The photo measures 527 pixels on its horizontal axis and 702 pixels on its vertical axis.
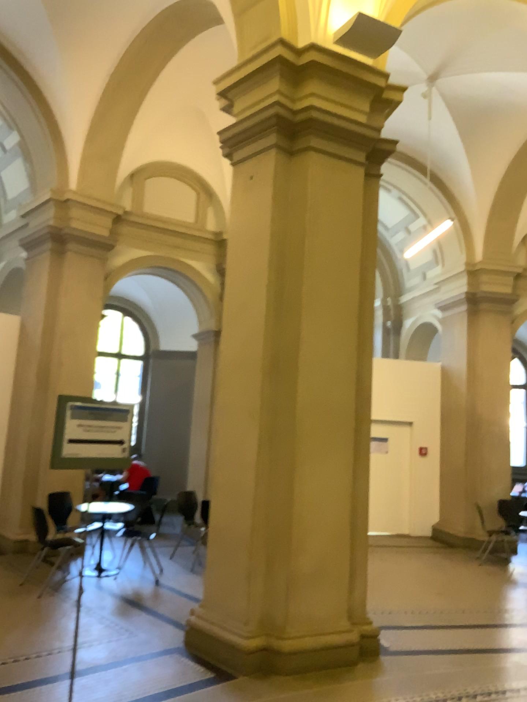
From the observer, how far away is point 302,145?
4766mm

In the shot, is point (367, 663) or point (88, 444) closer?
point (88, 444)

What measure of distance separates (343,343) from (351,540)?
1.60 m

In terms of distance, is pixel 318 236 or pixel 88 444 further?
pixel 318 236

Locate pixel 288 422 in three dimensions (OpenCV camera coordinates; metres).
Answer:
(0.20, 0.60, 4.48)

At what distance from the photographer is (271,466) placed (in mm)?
4473

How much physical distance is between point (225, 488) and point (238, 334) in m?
1.20

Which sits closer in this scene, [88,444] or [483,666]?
[88,444]

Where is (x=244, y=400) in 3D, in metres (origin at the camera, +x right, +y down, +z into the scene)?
(-0.14, 0.44, 4.56)

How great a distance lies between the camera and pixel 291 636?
4250 millimetres

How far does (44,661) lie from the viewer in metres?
4.09

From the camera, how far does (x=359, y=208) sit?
4969 millimetres

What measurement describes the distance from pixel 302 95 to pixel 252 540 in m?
3.54

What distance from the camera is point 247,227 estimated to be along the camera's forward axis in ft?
15.7

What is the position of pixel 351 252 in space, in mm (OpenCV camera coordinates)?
(734, -753, 4871)

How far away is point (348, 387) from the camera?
4.82 meters

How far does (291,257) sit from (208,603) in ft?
8.89

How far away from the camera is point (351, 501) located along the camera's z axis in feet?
15.8

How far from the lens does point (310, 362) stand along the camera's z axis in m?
4.58

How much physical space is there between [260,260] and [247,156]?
0.91 meters

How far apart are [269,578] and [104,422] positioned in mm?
1878
